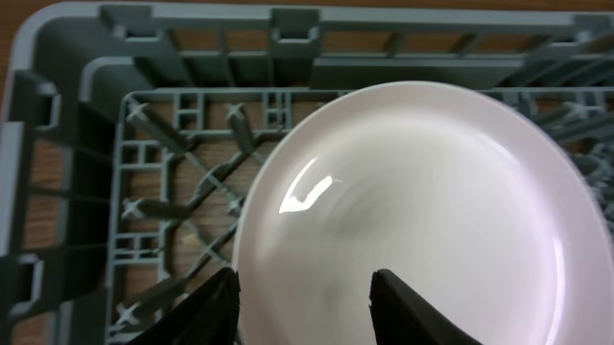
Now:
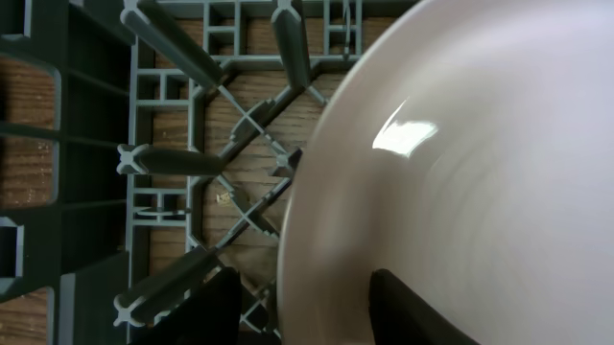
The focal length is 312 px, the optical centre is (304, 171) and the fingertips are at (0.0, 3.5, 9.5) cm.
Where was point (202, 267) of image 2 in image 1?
[173, 293]
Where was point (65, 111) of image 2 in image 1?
[71, 176]
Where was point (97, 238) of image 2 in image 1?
[86, 274]
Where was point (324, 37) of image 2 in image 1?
[263, 118]
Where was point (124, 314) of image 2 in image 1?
[126, 314]
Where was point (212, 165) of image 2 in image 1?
[180, 212]
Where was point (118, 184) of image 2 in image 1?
[100, 232]
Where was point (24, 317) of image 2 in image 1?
out of view
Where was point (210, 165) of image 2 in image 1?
[179, 213]
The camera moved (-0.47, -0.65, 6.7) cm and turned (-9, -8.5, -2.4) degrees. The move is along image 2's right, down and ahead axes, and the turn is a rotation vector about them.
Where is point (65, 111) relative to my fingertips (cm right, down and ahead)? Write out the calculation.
In image 1: (71, 176)
Lens distortion: small
With the camera's turn undone = (71, 176) rotated by (9, 8.5, 2.4) degrees = (135, 120)
Shift in x = 135 − 65 = 70 px
Pixels from centre = 135 − 304 = -169 px
Depth = (focal length × move right − pixels from centre × move ahead) / shift = (312 × (-0.47) − (-169) × 6.7) / 70 = (-146.64 − (-1132.3)) / 70 = 985.66 / 70 = 14.1 cm
Right of the camera = (x − centre x) × depth / focal length = (65 − 304) × 14.1 / 312 = -10.8 cm
Down from the camera = (y − centre y) × depth / focal length = (111 − 171) × 14.1 / 312 = -2.7 cm
From the fingertips = (right, down, depth) − fingertips = (-10.8, -2.7, 14.1) − (0.0, 3.5, 9.5) = (-10.8, -6.2, 4.6) cm
Between the fingers? no
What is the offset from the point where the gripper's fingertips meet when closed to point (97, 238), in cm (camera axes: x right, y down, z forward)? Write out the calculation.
In image 1: (86, 274)
Lens distortion: small
With the camera's turn undone = (86, 274) rotated by (9, 8.5, 2.4) degrees = (152, 209)
Shift in x = 152 − 97 = 55 px
Pixels from centre = 152 − 304 = -152 px
Depth = (focal length × move right − pixels from centre × move ahead) / shift = (312 × (-0.47) − (-152) × 6.7) / 55 = (-146.64 − (-1018.4)) / 55 = 871.76 / 55 = 15.9 cm
Right of the camera ≈ -10.7 cm
Down from the camera ≈ 3.5 cm
From the fingertips = (right, down, depth) − fingertips = (-10.7, 3.5, 15.9) − (0.0, 3.5, 9.5) = (-10.7, 0.0, 6.4) cm
Between the fingers? no
